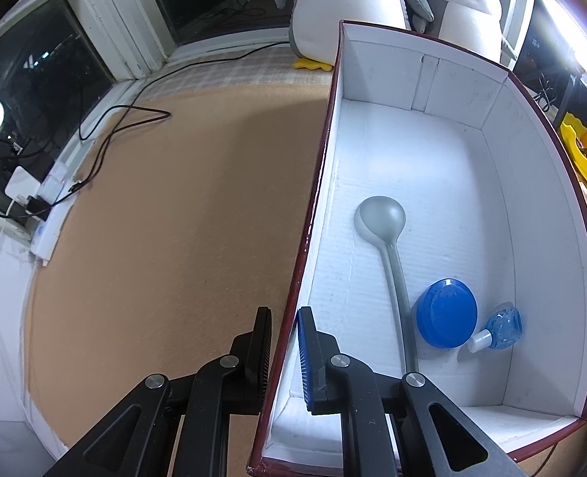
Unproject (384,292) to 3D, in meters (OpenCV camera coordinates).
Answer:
(0.065, 0.038, 0.161)

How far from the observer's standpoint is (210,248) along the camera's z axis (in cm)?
19.0

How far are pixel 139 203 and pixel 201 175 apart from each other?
76 millimetres

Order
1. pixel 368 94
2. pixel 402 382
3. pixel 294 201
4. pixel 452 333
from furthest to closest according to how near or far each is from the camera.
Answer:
1. pixel 368 94
2. pixel 294 201
3. pixel 452 333
4. pixel 402 382

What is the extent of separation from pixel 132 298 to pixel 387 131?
0.966 feet

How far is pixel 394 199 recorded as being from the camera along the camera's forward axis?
184 mm

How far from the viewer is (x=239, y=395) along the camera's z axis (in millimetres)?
63

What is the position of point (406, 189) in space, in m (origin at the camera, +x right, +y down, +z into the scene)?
(0.098, -0.043, 0.193)

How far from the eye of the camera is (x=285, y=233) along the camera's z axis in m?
0.19

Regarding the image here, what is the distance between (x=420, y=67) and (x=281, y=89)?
17.3 cm

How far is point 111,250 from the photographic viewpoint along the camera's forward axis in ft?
0.66

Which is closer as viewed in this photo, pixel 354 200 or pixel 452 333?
pixel 452 333

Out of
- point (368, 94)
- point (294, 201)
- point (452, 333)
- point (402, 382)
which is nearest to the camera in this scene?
point (402, 382)

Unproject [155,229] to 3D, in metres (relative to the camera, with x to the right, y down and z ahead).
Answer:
(-0.130, -0.010, 0.204)

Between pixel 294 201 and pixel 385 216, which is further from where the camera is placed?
pixel 294 201

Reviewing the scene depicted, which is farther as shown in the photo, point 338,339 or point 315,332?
point 338,339

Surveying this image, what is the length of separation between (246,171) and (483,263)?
22.7cm

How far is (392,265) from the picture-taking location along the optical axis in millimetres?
168

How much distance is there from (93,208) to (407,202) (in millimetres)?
352

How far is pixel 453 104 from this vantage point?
206 millimetres

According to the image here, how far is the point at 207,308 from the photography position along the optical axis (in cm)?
17.0

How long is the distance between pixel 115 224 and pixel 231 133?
162mm

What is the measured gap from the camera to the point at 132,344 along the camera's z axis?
161 millimetres
